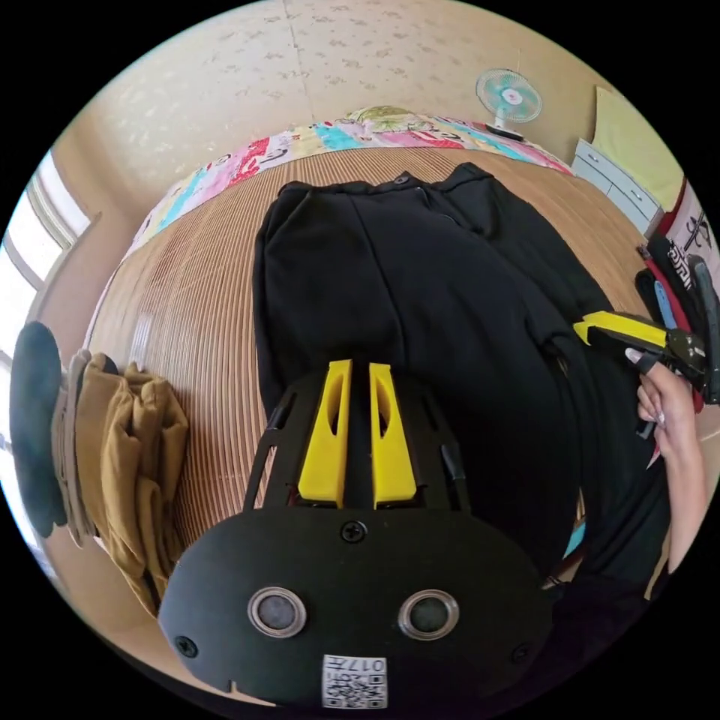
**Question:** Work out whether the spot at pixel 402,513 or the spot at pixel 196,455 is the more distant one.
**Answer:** The spot at pixel 196,455.

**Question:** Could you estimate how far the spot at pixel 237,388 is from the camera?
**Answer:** Approx. 7.5 inches.

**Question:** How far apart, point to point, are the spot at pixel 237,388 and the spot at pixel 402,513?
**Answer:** Approx. 7.8 inches.

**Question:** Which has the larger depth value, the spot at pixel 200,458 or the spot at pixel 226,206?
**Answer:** The spot at pixel 226,206.

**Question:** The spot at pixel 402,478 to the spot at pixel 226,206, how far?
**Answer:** Approx. 24.2 inches.

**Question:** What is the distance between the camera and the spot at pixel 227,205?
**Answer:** Approx. 14.1 inches.

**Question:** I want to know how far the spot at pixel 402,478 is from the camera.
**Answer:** Approx. 2.6 inches.

